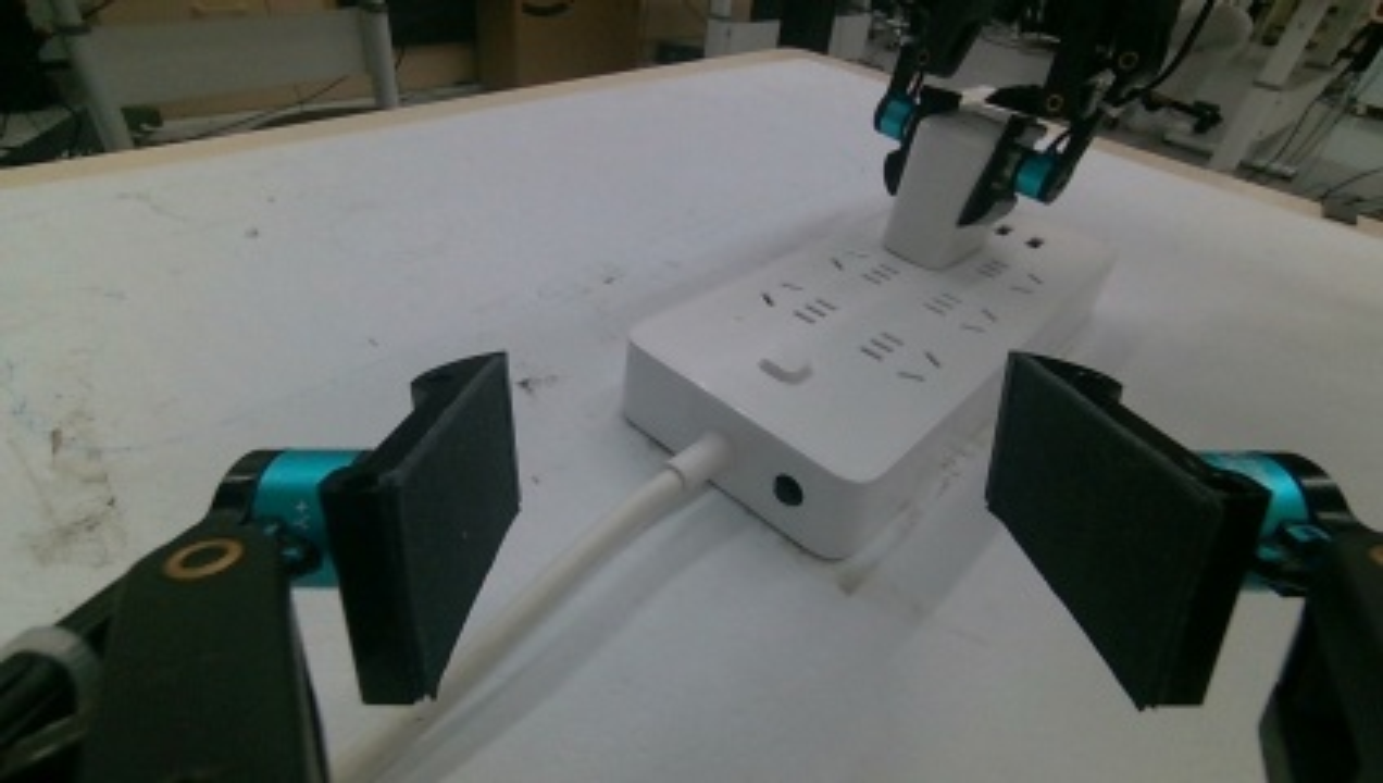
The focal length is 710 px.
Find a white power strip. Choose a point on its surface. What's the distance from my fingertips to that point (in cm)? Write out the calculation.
Where the fingertips would meet: pixel (756, 431), depth ≈ 11.2 cm
White power strip: pixel (833, 360), depth ≈ 20.7 cm
Forward = object depth − fingertip depth = 20.7 − 11.2 = 9.5 cm
Right of the fingertips ≈ 3.2 cm
Down from the fingertips ≈ -1.5 cm
Total distance = √(forward² + right² + down²) = √(9.5² + 3.2² + (-1.5)²) = 10.1 cm
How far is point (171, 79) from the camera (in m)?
1.493
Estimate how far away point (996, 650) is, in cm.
16.6
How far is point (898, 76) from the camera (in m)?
0.265
